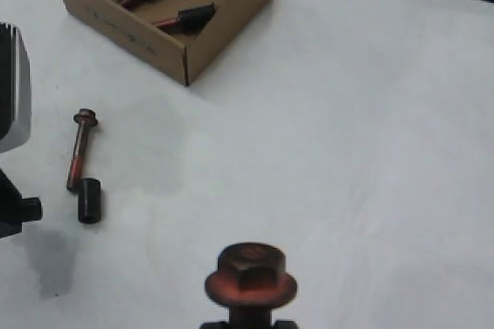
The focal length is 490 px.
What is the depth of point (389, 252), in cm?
41.6
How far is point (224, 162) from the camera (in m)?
0.442
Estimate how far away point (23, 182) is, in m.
0.422
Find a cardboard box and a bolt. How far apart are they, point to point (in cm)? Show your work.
Cardboard box: pixel (181, 54), depth ≈ 43.5 cm
Bolt: pixel (84, 117), depth ≈ 43.3 cm
Difference in the image plane ≈ 10.1 cm
Depth difference = 43.5 - 43.3 = 0.2 cm
Straight-line distance = √(difference in the image plane² + depth difference²) = √(10.1² + 0.2²) = 10.1 cm
